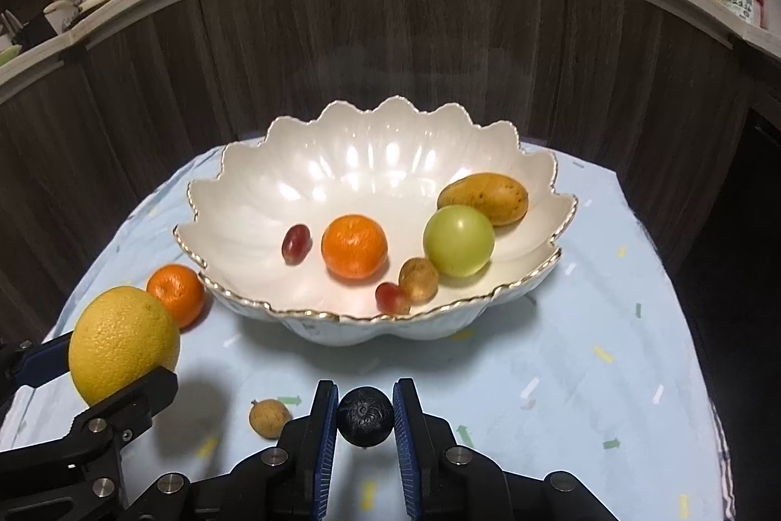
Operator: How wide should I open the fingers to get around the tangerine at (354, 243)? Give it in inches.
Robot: About 1.7 in.
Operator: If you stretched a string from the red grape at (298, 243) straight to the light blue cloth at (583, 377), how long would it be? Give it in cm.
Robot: About 21.8 cm.
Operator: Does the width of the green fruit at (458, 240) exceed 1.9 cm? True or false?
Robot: True.
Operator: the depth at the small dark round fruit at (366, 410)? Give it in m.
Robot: About 0.112 m.
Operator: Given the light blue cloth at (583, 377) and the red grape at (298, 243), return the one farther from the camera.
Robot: The red grape.
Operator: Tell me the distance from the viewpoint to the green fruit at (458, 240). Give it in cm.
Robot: About 20.9 cm.
